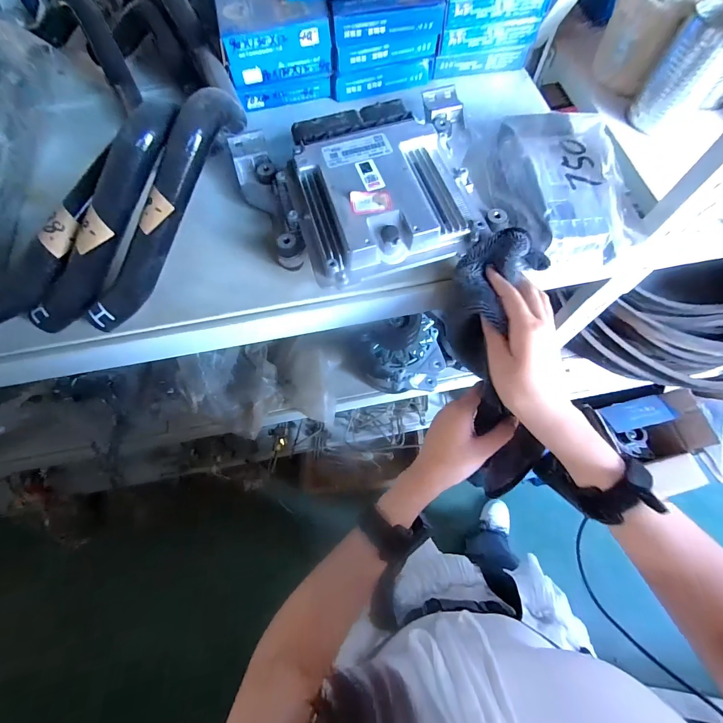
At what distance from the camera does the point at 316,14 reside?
0.422 meters

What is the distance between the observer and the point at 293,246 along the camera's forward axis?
371 mm

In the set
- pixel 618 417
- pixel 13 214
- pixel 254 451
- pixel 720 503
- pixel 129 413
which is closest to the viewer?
pixel 13 214

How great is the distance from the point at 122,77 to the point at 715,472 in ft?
5.613

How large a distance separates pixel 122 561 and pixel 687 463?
6.854ft

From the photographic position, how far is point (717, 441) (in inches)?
44.59

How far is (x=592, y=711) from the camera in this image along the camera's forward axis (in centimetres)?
19.4

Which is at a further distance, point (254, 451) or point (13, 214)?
point (254, 451)

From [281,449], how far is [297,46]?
2.645ft

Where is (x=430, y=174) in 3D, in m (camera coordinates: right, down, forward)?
(0.071, -0.191, 0.370)

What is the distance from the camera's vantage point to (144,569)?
59.42 inches

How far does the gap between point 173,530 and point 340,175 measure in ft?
5.728

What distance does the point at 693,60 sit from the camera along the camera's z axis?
1.295 feet

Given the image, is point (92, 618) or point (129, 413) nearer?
point (129, 413)

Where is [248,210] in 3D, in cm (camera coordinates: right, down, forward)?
(-13.0, -17.3, 41.6)

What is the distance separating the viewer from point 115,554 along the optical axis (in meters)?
1.441

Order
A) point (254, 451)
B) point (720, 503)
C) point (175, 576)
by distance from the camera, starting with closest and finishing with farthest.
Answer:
point (254, 451) → point (720, 503) → point (175, 576)

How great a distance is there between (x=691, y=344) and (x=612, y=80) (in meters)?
0.424

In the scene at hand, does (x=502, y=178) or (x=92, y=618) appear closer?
(x=502, y=178)

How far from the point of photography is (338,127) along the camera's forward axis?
0.389 metres

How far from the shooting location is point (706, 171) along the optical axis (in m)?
0.318

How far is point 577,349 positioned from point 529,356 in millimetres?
476

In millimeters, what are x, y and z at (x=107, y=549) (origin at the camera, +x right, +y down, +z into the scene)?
(-990, 732, 1414)
